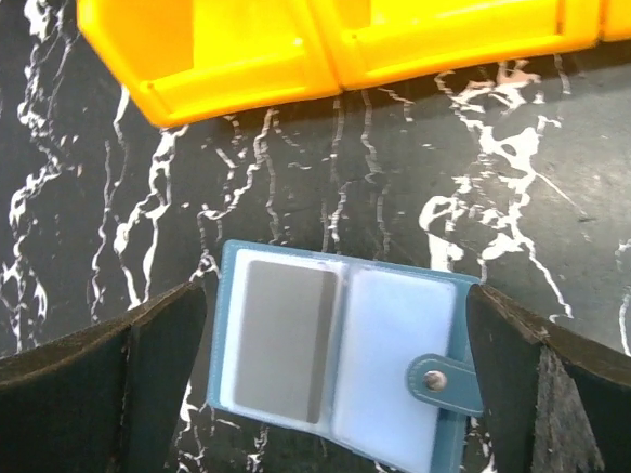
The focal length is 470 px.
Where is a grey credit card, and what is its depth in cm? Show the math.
Position in the image: (290, 291)
Opposite edges: (274, 414), (293, 266)
Size in pixels = sqrt((293 - 274)^2 + (414 - 266)^2) = 149 px
True size ≈ 8.5 cm
Distance from the camera = focal length * true size / size in pixels = 470 * 8.5 / 149 = 26.8 cm
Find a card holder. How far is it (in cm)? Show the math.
Position in the image: (341, 365)
Opposite edges: (335, 442), (363, 260)
Size in pixels = sqrt((363 - 335)^2 + (442 - 260)^2) = 184 px
True size ≈ 10.1 cm
Distance from the camera = focal length * true size / size in pixels = 470 * 10.1 / 184 = 25.8 cm
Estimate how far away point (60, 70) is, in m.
0.346
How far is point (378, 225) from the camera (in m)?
0.263
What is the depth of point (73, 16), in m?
0.343
